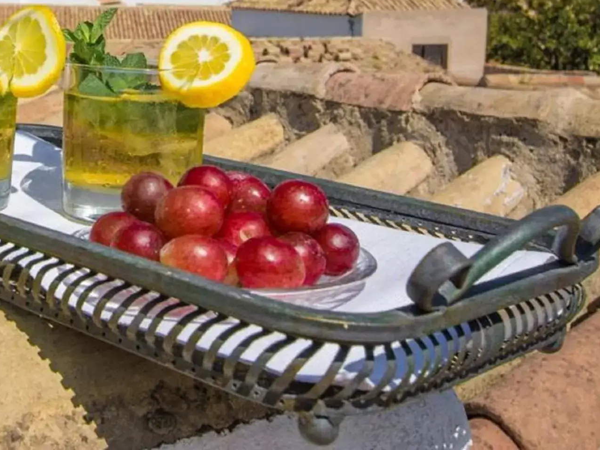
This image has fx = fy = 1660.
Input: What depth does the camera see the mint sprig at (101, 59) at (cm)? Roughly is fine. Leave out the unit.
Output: 93
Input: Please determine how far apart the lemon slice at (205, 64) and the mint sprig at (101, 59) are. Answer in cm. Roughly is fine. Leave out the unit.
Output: 7
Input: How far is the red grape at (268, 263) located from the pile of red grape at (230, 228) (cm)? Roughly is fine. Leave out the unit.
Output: 5
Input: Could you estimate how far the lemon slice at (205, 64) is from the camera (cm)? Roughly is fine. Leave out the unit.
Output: 90
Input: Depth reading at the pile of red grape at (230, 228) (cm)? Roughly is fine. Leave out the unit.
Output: 78
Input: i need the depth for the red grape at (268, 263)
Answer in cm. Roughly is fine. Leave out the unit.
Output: 73
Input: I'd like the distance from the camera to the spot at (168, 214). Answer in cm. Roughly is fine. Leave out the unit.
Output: 77
